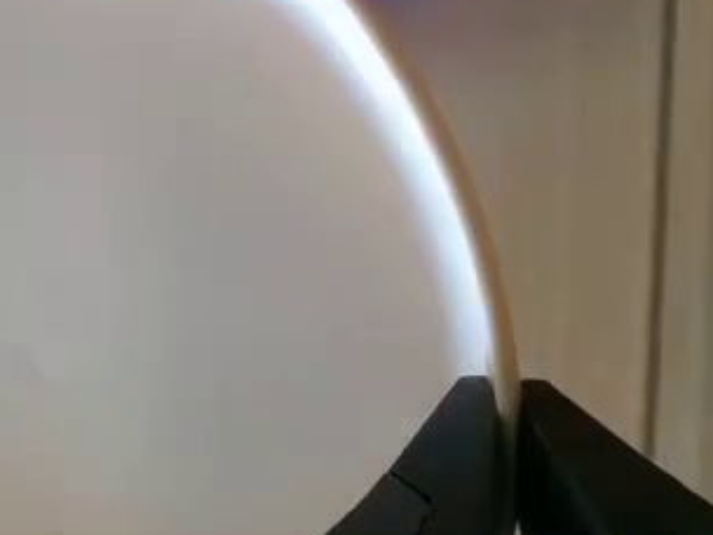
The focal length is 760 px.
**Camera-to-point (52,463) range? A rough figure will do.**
15 centimeters

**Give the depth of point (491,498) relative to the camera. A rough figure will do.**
7 centimeters

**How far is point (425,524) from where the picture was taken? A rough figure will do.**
6 centimeters

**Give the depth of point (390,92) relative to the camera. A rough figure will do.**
10 centimeters

